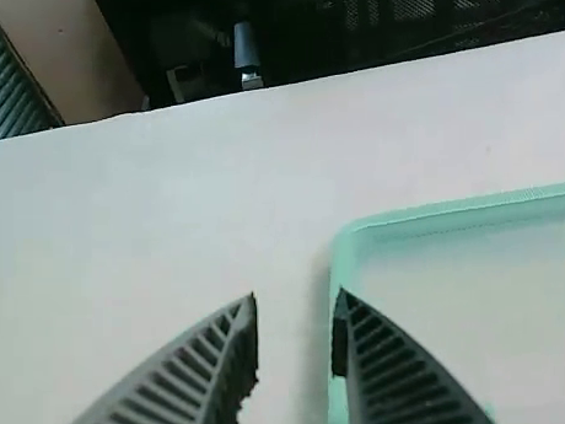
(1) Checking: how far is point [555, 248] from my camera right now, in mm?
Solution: approx. 264 millimeters
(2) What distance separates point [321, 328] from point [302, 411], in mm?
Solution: approx. 41 millimeters
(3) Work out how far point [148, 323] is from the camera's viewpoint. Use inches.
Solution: approx. 11.6 inches
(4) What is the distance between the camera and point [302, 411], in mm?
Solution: approx. 234 millimeters
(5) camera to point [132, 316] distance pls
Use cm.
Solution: approx. 30.1 centimeters
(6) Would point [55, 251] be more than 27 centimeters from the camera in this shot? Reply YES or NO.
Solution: YES
